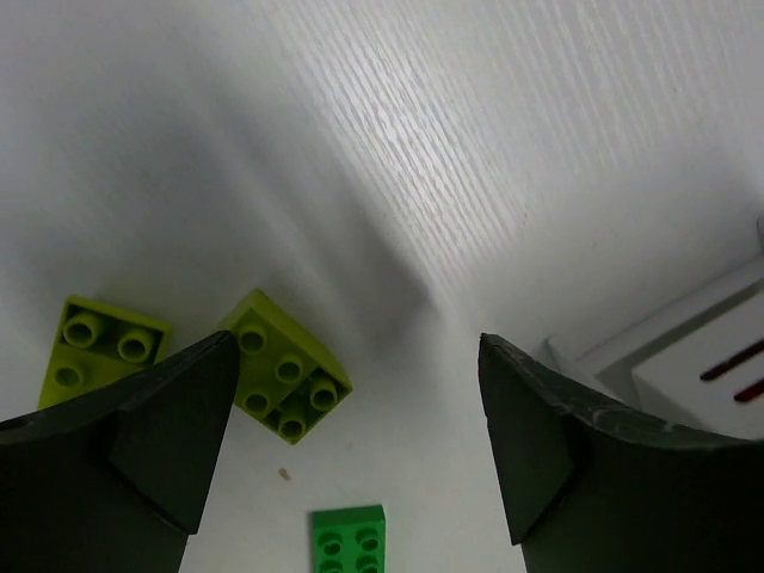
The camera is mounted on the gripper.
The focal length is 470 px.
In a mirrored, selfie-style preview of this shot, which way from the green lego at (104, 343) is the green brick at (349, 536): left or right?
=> left
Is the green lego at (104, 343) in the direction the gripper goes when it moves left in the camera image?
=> yes
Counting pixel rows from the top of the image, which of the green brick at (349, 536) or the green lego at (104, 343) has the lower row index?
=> the green lego
